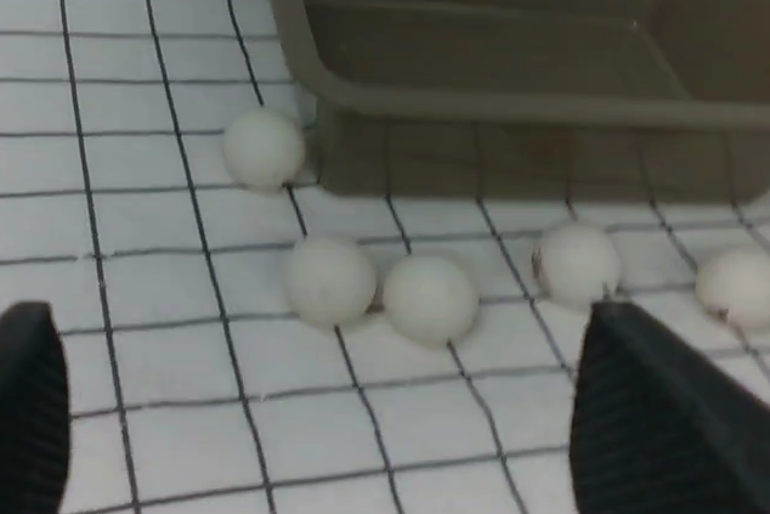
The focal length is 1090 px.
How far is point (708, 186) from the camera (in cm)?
56.2
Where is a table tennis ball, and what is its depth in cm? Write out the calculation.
Pixel: (428, 288)
Edge pixels: (383, 301), (477, 301)
Span in the image = 477 - 383 = 94 px
Actual span ≈ 4.0 cm
Distance = focal length × actual span / span in the image = 1090 × 4.0 / 94 = 46.4 cm
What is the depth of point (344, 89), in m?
0.454
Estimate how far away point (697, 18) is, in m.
0.665
